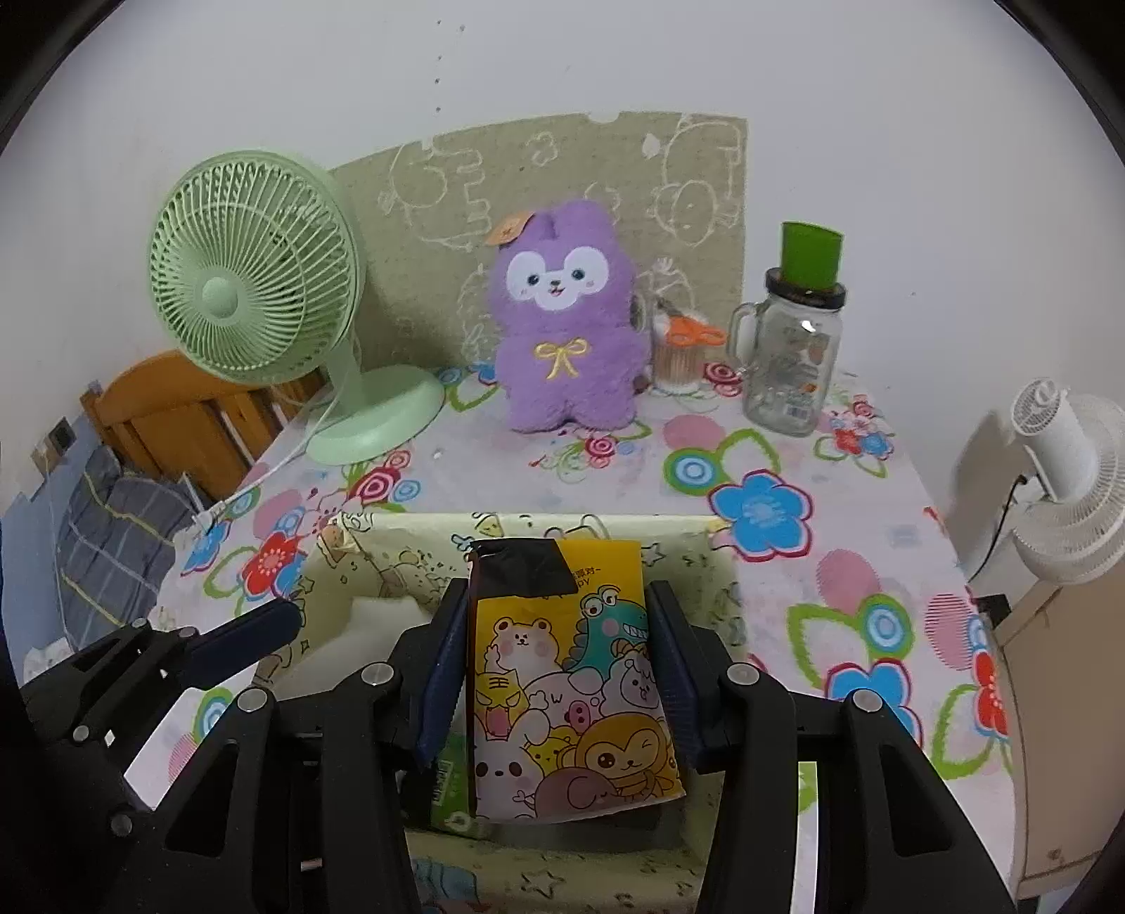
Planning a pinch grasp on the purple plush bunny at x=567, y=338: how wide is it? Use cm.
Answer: about 12.7 cm
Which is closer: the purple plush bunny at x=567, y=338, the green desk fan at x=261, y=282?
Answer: the green desk fan
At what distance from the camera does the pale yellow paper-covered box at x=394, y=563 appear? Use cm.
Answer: about 21.8 cm
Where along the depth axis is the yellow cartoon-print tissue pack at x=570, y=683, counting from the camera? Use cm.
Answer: about 9.3 cm
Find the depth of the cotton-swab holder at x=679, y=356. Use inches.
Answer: about 15.5 in
